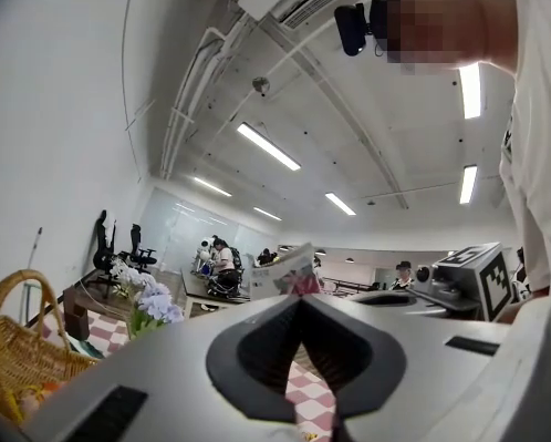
how about the spot at pixel (180, 265), is it farther than 11 ft from the camera -> Yes.
Determine the distance from the spot at pixel (341, 116) to the spot at pixel (391, 243). -> Around 11.5 ft.
Answer this for the image: the spot at pixel (391, 243) closer to the camera than the spot at pixel (423, 193)? -> No.
Compared with the spot at pixel (278, 185), is the spot at pixel (341, 116) closer to the camera? -> Yes.
Any idea how far the spot at pixel (436, 296) is from the spot at pixel (423, 193)? -> Roughly 14.8 ft in a straight line.
